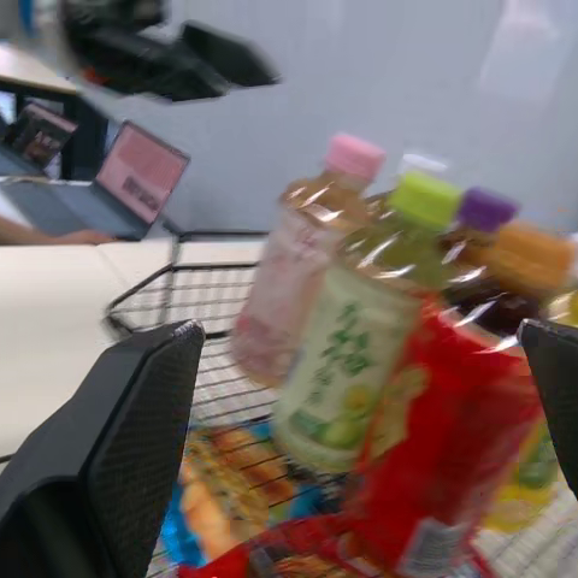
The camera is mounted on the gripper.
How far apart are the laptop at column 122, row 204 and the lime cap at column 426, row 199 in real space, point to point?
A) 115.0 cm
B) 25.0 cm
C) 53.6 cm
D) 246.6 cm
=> A
